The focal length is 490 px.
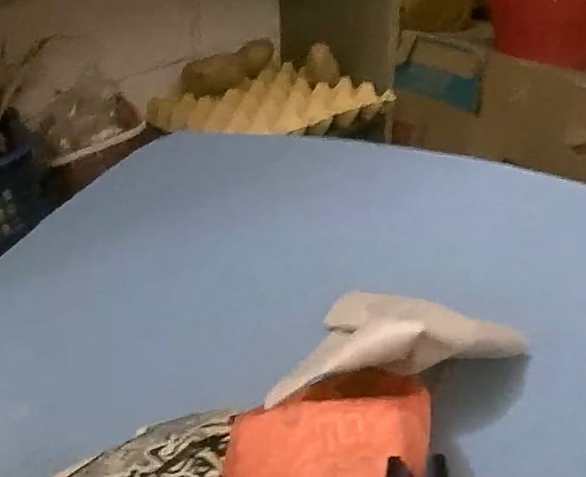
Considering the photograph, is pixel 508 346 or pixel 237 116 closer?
pixel 508 346

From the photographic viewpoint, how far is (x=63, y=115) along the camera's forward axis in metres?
0.534

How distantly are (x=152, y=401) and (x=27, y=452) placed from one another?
2.80 inches

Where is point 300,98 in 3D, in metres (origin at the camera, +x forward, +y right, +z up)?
(0.706, 0.004, 0.206)

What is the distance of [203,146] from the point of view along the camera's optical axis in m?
0.456

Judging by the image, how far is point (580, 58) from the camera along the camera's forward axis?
0.573 meters

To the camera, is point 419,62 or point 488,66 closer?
point 488,66

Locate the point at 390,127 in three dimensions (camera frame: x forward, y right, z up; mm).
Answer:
(767, 148, 180)

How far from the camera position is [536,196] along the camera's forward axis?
314 millimetres

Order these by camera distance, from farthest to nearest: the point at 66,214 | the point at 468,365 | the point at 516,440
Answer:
the point at 66,214 > the point at 468,365 > the point at 516,440

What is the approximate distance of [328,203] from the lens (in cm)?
33.3

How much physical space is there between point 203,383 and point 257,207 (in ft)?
0.502

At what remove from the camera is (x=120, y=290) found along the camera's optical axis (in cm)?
28.8

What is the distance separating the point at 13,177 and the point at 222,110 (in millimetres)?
327

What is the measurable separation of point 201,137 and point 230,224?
0.182 m

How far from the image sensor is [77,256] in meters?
0.332

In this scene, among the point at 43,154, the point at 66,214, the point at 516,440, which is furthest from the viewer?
the point at 43,154

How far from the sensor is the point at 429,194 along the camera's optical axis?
1.076ft

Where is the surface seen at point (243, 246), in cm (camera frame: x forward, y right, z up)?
(30.6, -3.1, -0.4)

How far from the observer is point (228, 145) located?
1.466ft

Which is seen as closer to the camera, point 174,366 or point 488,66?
point 174,366

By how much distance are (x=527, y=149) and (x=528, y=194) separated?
1.015 feet

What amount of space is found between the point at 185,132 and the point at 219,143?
0.220 ft
